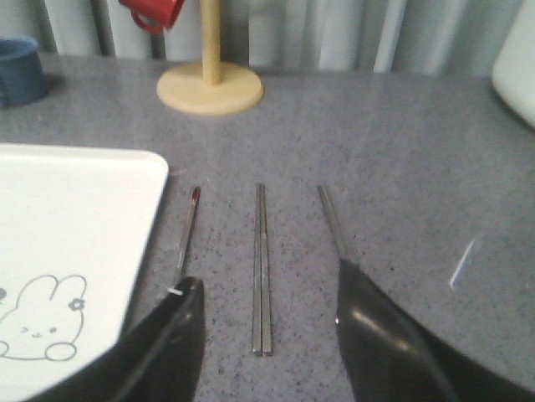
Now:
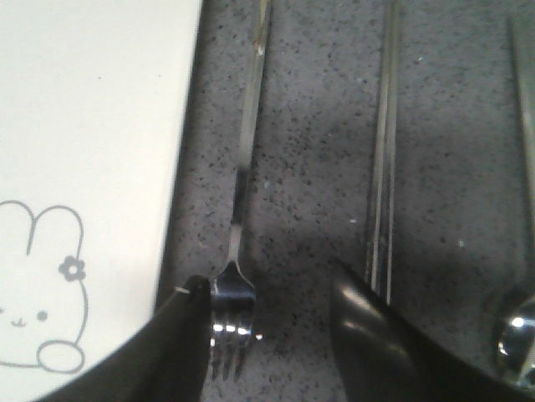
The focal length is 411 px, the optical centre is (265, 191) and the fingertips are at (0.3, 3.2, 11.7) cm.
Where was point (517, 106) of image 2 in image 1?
[328, 217]
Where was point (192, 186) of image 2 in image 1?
[153, 262]
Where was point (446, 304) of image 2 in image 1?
[305, 305]
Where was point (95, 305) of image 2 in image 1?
[88, 321]
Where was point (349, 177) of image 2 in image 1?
[243, 252]
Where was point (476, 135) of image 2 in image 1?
[309, 230]
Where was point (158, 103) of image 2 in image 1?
[137, 227]
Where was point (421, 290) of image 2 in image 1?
[289, 300]
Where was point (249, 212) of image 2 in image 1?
[186, 271]
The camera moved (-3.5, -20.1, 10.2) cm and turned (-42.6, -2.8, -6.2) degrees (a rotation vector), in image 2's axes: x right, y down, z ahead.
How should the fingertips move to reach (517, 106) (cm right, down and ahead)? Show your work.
In image 1: (328, 217)
Lens distortion: small
With the camera's turn undone = (328, 217) rotated by (42.6, 2.8, 6.2) degrees = (387, -131)
Parallax in y = -131 - 106 = -237 px
Pixels from centre = -131 - 191 = -322 px
Depth = (focal length * move down - pixels from centre * move ahead) / parallax = (411 * (-20.1) - (-322) * 10.2) / (-237) = (-8261.1 - (-3284.4)) / (-237) = -4976.7 / (-237) = 21.0 cm
Right of the camera = (x - centre x) * depth / focal length = (517 - 265) * 21.0 / 411 = 12.9 cm
Down from the camera = (y - centre y) * depth / focal length = (106 - 191) * 21.0 / 411 = -4.3 cm
From the fingertips = (right, down, depth) - fingertips = (12.9, -4.3, 21.0) - (0.3, 3.2, 11.7) = (12.6, -7.5, 9.3) cm
Between the fingers? no
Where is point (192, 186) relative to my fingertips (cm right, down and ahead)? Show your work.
In image 1: (153, 262)
Lens distortion: small
With the camera's turn undone = (153, 262) rotated by (42.6, 2.8, 6.2) degrees = (168, -87)
Parallax in y = -87 - 186 = -273 px
Pixels from centre = -87 - 191 = -278 px
Depth = (focal length * move down - pixels from centre * move ahead) / parallax = (411 * (-20.1) - (-278) * 10.2) / (-273) = (-8261.1 - (-2835.6)) / (-273) = -5425.5 / (-273) = 19.9 cm
Right of the camera = (x - centre x) * depth / focal length = (192 - 265) * 19.9 / 411 = -3.5 cm
Down from the camera = (y - centre y) * depth / focal length = (186 - 191) * 19.9 / 411 = -0.2 cm
From the fingertips = (right, down, depth) - fingertips = (-3.5, -0.2, 19.9) - (0.3, 3.2, 11.7) = (-3.8, -3.4, 8.2) cm
Between the fingers? no
